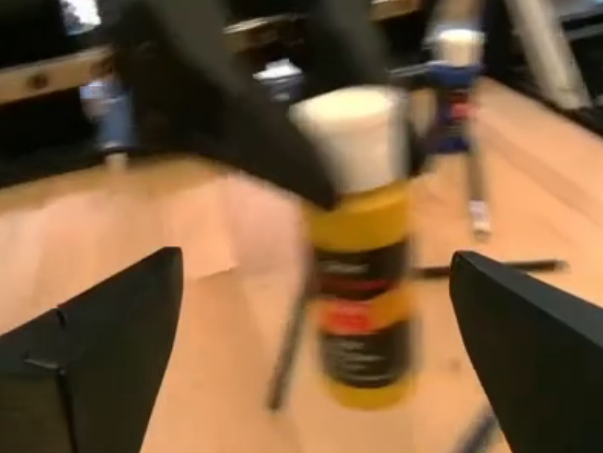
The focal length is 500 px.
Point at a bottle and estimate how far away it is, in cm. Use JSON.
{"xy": [351, 119], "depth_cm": 12.9}
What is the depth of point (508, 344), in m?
0.08
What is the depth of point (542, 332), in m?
0.08
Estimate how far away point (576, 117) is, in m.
0.46
